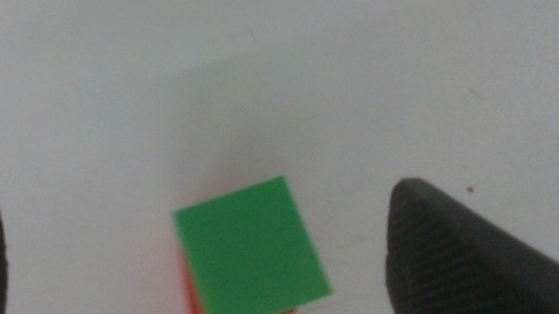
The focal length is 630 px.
How much do I need to move up or down, in my own frame, to center the gripper on the green cube @ (252, 251), in millimeters?
Down 77mm
gripper pushed 180mm where it points... still short of the green cube @ (252, 251)? Answer yes or no.
No
hmm, the green cube @ (252, 251)... left of my hand or right?
Right
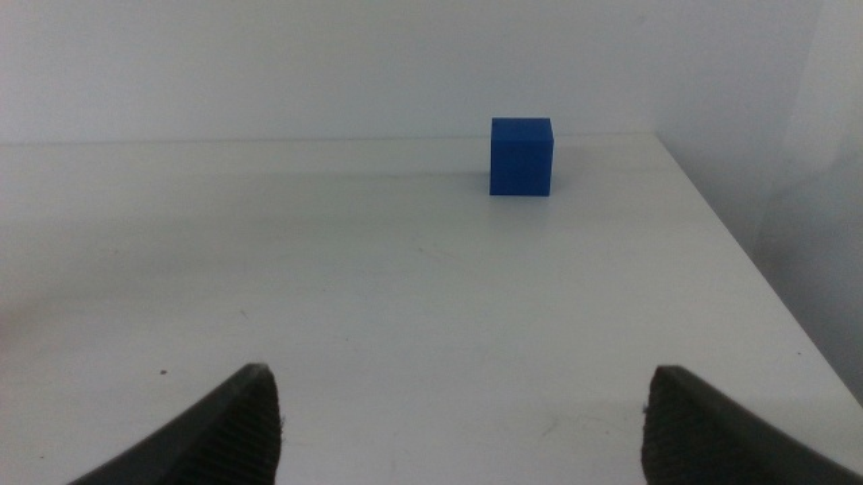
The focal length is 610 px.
gripper pushed 770mm where it points... still short of the blue cube? Answer yes or no.
No
hmm, the blue cube... left of my hand or right?
Right
